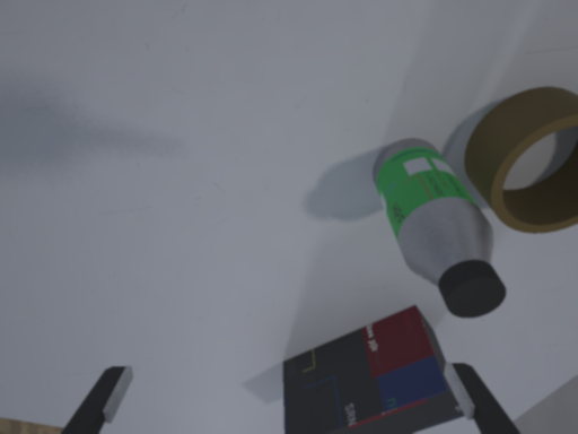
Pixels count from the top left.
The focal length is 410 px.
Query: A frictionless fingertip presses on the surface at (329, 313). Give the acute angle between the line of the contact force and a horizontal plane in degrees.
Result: approx. 90 deg
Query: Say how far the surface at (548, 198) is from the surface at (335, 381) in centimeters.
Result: approx. 24.5 centimeters
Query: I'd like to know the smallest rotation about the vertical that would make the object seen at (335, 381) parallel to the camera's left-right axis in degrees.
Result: approx. 33 deg
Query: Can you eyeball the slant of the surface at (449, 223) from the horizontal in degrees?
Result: approx. 63 deg
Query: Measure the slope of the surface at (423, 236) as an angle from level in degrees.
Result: approx. 64 deg
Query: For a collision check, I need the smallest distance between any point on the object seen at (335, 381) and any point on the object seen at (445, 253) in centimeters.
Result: approx. 13.0 centimeters
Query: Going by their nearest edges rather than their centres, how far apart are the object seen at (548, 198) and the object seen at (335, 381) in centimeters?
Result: approx. 13.2 centimeters
